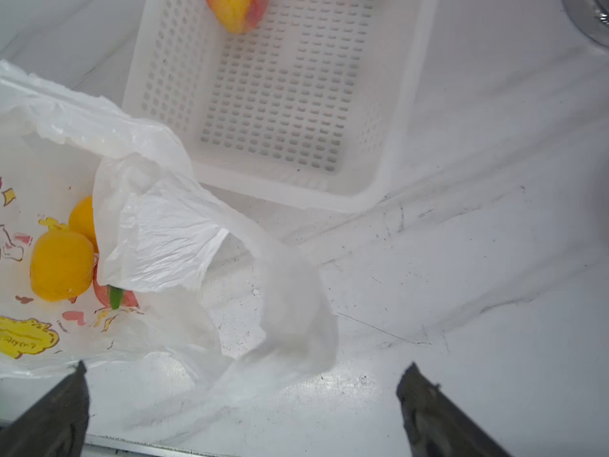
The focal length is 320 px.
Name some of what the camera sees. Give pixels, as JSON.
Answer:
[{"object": "loose handle", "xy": [287, 316]}]

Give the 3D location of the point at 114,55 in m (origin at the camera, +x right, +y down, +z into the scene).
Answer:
(-0.269, -0.230, 0.406)

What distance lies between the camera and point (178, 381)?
396 millimetres

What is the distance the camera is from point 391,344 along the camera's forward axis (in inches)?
14.98

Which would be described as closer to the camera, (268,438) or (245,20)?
(245,20)

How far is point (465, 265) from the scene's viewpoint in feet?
1.240

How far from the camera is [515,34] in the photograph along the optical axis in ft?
1.248

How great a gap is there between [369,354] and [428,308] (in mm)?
77

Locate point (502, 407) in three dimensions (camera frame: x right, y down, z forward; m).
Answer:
(0.188, 0.162, 0.372)

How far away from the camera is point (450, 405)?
0.088m

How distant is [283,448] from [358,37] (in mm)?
452

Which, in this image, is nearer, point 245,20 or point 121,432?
point 245,20

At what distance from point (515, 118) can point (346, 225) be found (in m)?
0.200

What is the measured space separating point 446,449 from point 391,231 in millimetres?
308

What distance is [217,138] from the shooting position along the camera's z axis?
0.395 m

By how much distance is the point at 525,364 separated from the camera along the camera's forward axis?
0.372 m

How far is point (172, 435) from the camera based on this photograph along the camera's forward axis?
396 mm
